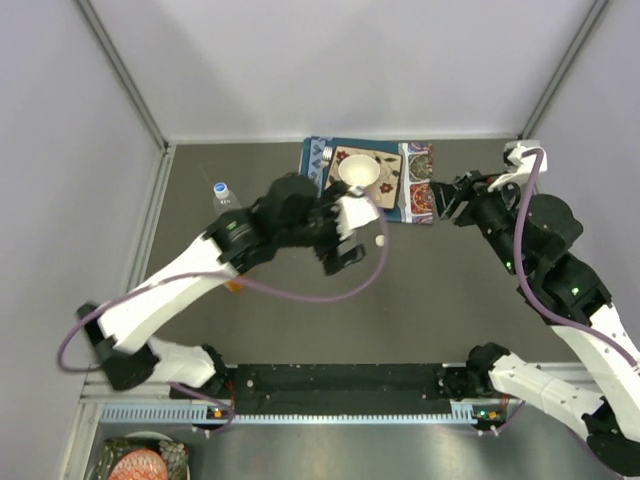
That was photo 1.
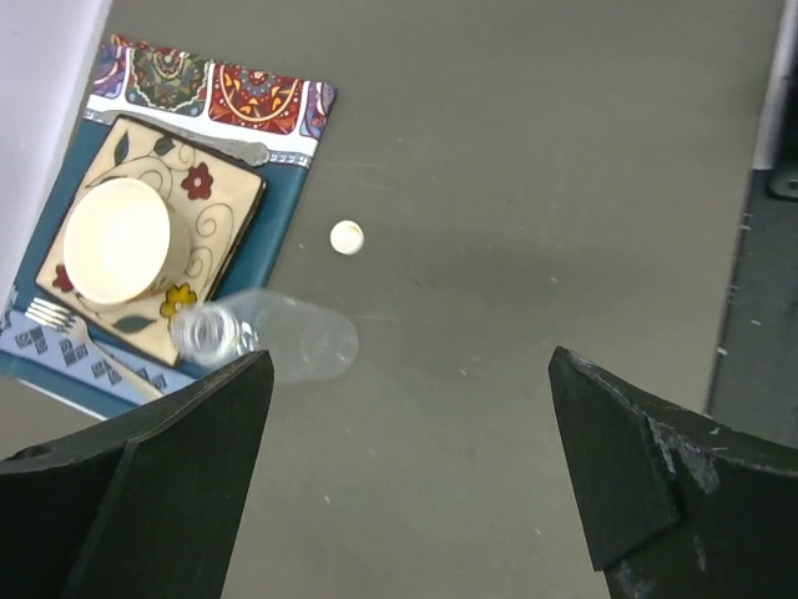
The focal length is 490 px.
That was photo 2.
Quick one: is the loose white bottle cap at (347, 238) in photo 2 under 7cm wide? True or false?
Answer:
True.
